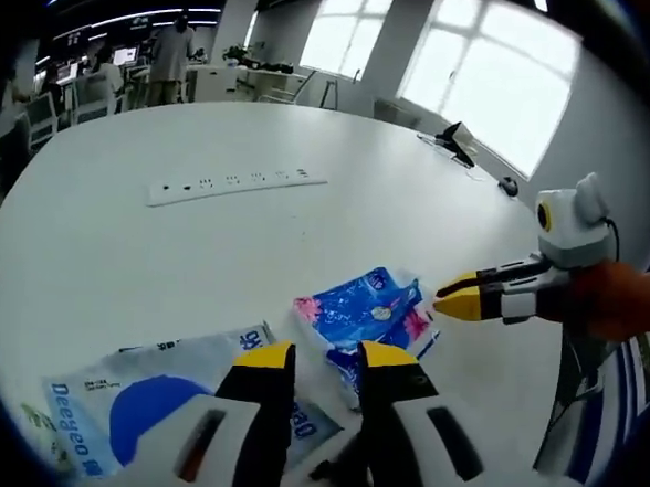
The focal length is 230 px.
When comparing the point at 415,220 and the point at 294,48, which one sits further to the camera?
the point at 294,48

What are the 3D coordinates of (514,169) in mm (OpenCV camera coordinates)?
(1768, -687, 1560)

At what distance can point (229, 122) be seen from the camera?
20.29 inches

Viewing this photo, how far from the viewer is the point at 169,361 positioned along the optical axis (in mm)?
124

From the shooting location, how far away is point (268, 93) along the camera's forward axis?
2.836m

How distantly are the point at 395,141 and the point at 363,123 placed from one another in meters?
0.189

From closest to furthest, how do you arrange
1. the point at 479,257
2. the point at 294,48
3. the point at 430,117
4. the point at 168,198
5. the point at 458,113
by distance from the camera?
the point at 168,198 < the point at 479,257 < the point at 458,113 < the point at 430,117 < the point at 294,48

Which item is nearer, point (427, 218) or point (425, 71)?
point (427, 218)

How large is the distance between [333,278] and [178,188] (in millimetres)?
248

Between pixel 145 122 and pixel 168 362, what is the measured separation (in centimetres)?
62.6

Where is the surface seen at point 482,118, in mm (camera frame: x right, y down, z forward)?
(1568, -1243, 1684)

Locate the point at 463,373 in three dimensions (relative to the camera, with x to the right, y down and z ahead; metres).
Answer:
(0.153, 0.146, 0.196)

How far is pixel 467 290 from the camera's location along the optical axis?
17.7 cm

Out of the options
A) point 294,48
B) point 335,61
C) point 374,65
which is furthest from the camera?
point 294,48

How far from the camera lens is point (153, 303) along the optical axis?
0.162 metres

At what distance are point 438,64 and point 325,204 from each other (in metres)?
2.737

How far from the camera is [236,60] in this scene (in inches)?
89.49

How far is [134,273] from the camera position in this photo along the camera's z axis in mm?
173

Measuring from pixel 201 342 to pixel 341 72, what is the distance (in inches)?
156.31

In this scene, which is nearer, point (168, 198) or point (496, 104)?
point (168, 198)

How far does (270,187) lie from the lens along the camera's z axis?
0.340m

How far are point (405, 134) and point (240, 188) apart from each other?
1075 millimetres

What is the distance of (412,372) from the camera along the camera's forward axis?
78 millimetres
